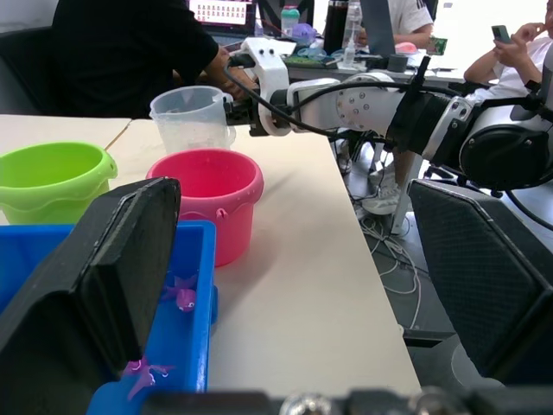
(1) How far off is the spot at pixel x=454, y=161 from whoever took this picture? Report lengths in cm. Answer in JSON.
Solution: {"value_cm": 32.8}
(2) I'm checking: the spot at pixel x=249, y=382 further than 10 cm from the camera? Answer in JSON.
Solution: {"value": true}
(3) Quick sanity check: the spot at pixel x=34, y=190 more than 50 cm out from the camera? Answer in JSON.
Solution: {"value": false}
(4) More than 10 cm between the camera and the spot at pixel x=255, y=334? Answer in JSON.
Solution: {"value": true}
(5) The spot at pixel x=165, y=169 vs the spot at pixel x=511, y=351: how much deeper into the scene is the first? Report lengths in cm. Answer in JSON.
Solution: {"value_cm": 28.1}
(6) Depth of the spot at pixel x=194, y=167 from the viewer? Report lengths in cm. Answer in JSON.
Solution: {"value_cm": 36.4}
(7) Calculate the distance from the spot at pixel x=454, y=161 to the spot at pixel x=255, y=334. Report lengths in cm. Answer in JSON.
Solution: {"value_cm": 24.7}
